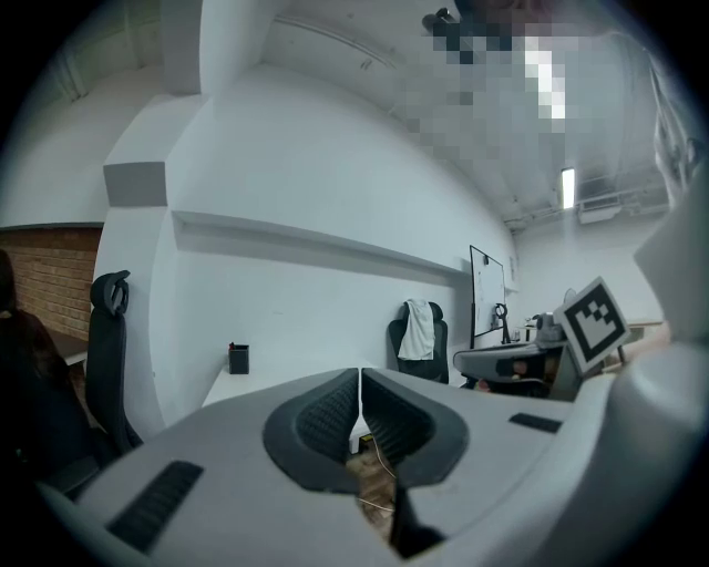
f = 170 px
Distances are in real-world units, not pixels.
Estimate the distance that separates the point at <338, 279> and the point at <474, 275>.
1372 mm
Estimate the distance that separates the point at <347, 329> and the point at <442, 151>.
2582 mm
Estimate the distance that separates the point at <464, 184> and the point at <270, 143>.
2529 mm
Taking 1700 mm as the threshold, is the point at <289, 156> beyond it from the camera? (yes/no)
no
What depth does the camera see the point at <442, 151> at?
1806 mm
Distance of the point at <474, 275> from the lens?
1480 mm
What's the camera's distance to the point at <338, 279>?
1070 mm
